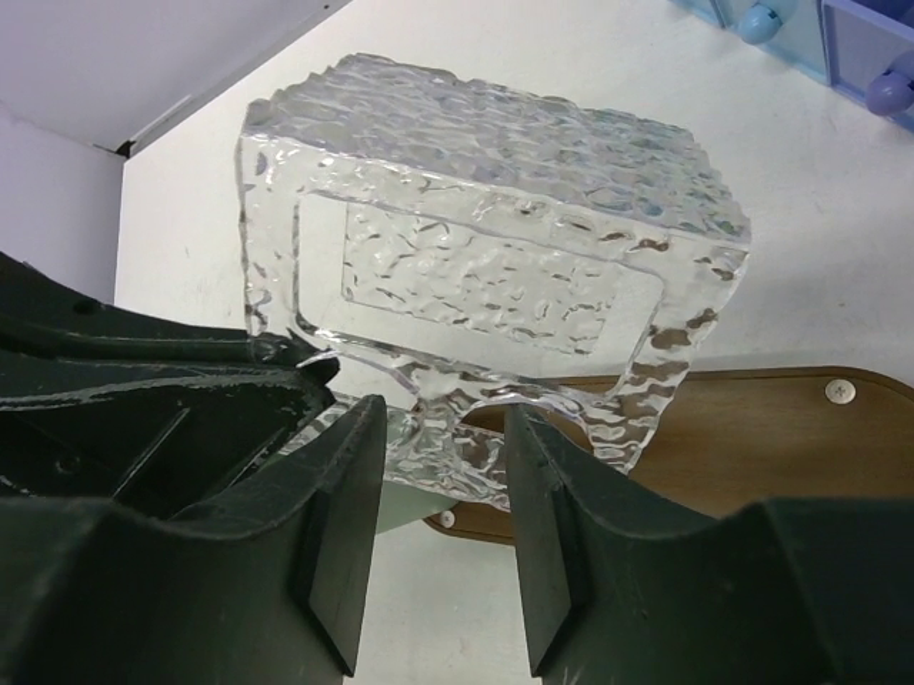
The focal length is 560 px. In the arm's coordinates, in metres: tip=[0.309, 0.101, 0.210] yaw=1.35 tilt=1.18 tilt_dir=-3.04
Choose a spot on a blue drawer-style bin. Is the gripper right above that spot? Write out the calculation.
Blue drawer-style bin: pixel (867, 32)
Spot straight below the gripper: (443, 411)
Gap right in the picture ≈ 0.108 m
Gap up in the picture ≈ 0.161 m
Picture right, in the arm's axes = (cos(yaw), sin(yaw)) = (cos(1.35), sin(1.35)) = (0.219, 0.976)
Picture up, in the arm's axes = (-sin(yaw), cos(yaw)) = (-0.976, 0.219)
Move = gap right × picture right + gap up × picture up = 0.108 × (0.219, 0.976) + 0.161 × (-0.976, 0.219) = (-0.133, 0.141) m
Target = tip + move = (0.309, 0.101) + (-0.133, 0.141) = (0.176, 0.242) m
Length of the move = √((-0.133)² + 0.141²) = 0.194 m
Lined up (within 0.02 m)? 0.194 ≥ 0.02, so no
